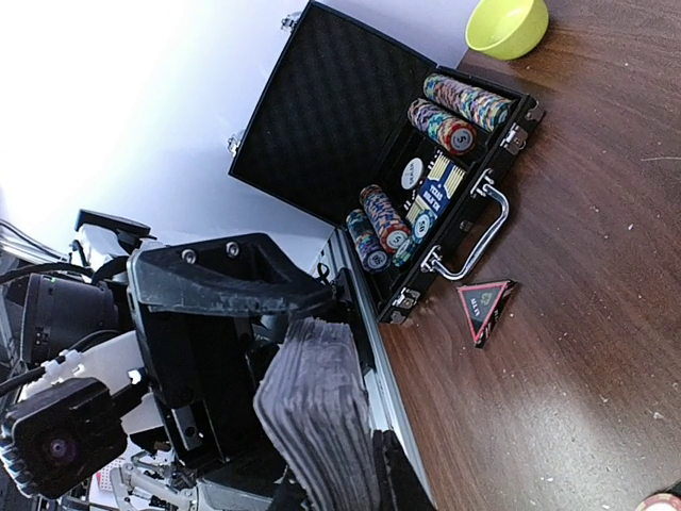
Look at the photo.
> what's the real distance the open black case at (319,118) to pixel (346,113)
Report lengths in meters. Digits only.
0.04
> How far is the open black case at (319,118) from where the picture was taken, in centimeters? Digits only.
51
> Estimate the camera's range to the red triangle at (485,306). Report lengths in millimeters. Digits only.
305
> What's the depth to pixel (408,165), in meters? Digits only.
0.50
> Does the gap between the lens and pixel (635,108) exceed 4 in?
Yes
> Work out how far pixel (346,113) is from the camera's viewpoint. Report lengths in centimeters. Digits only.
50
